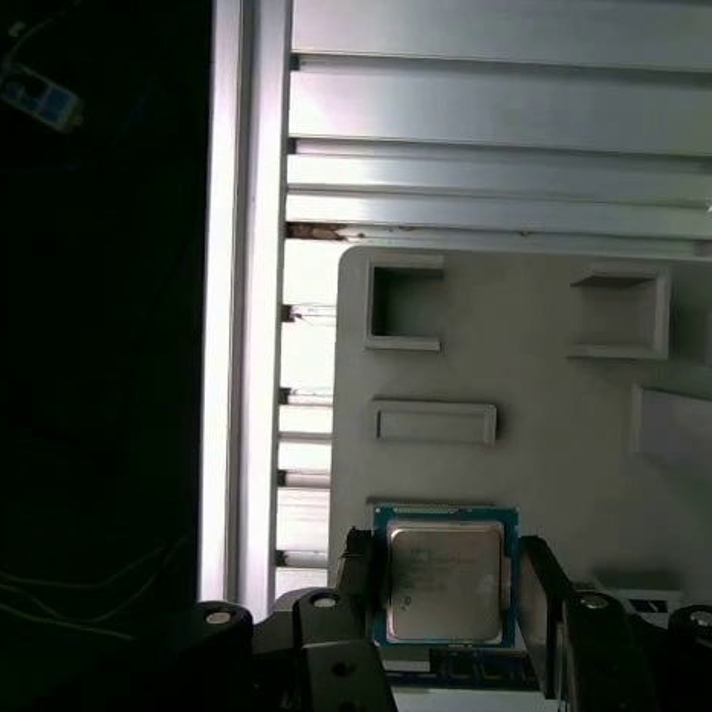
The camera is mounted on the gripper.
Is the width of the small square cpu located at (451, 553) above 1.6 centimeters? (Y/N)

Y

